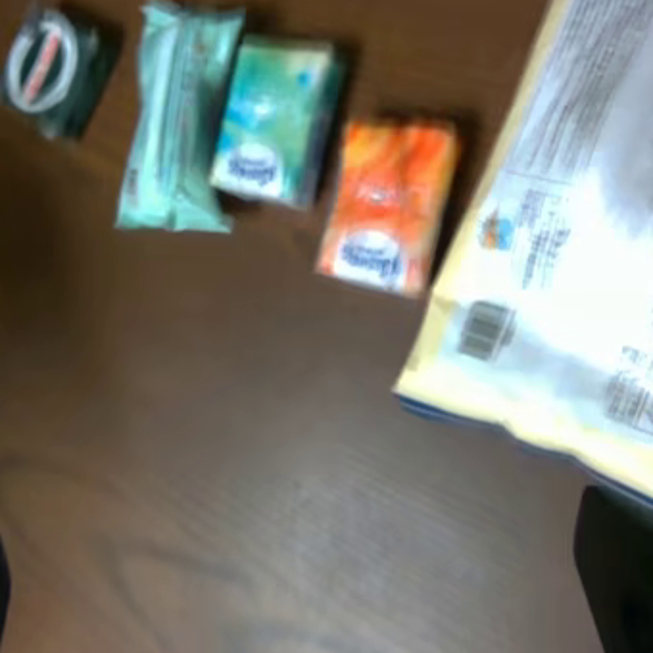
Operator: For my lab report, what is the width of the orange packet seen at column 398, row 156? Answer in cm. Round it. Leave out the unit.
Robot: 5
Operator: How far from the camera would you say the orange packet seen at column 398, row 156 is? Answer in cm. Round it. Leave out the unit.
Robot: 28
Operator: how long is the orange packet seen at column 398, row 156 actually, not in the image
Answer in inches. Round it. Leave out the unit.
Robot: 3
